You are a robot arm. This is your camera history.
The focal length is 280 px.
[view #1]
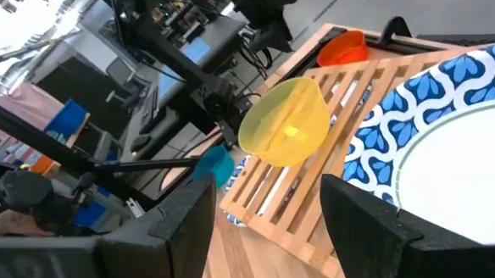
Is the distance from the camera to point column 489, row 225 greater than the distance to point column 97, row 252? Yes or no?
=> Yes
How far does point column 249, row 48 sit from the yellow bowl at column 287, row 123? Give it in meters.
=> Approximately 0.228 m
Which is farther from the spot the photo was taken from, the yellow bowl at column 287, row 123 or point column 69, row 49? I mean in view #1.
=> Point column 69, row 49
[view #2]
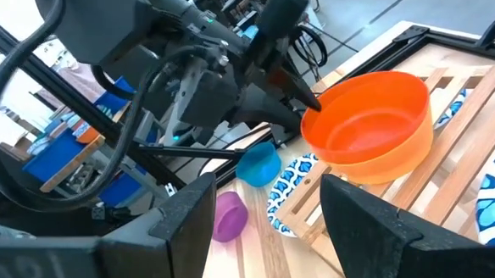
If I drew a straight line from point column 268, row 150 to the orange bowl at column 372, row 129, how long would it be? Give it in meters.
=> Approximately 0.425 m
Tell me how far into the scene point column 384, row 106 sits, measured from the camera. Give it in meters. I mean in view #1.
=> Approximately 0.234 m
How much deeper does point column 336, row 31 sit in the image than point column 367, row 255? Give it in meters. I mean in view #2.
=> Approximately 3.297 m
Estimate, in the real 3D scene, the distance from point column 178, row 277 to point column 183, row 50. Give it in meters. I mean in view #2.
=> Approximately 0.206 m
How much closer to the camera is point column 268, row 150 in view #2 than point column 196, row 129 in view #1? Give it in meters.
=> 0.432 m
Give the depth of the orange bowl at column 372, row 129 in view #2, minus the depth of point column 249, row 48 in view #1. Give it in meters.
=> -0.235 m
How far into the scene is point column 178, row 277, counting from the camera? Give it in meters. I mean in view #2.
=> Approximately 0.065 m
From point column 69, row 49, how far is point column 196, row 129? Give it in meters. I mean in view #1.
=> Approximately 4.292 m
